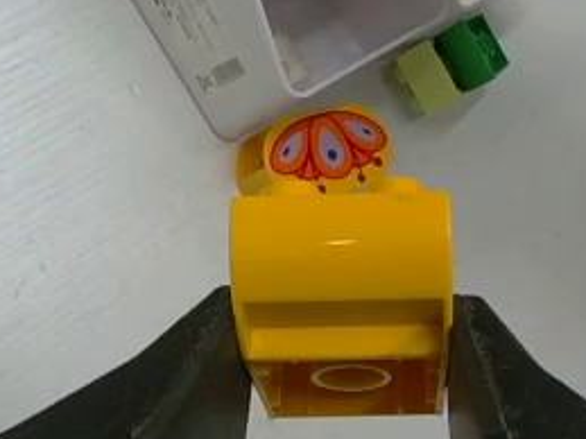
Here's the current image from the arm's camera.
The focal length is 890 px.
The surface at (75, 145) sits 14.5 in from the camera.
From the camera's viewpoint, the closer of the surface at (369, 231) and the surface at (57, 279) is the surface at (369, 231).
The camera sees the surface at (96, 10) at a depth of 15.1 in.
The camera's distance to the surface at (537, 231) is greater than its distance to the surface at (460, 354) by 13.8 in.
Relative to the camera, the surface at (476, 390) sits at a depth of 4.0 in.
